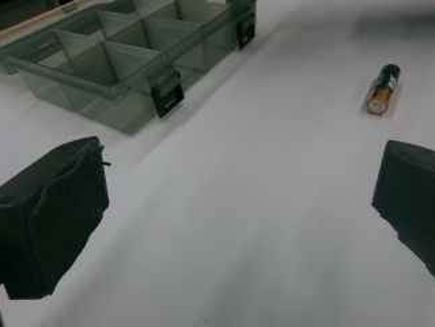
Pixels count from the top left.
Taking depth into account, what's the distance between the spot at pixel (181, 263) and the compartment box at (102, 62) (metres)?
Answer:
That's roughly 0.179 m.
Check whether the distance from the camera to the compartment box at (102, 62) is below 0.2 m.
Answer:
No.
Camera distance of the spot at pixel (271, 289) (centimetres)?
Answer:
Approximately 13.1 cm.
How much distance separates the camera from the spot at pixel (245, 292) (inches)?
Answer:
I'd estimate 5.2 in.
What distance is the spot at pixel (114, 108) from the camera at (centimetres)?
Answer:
That's 20.1 cm.
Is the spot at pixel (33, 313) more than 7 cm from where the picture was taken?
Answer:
Yes.
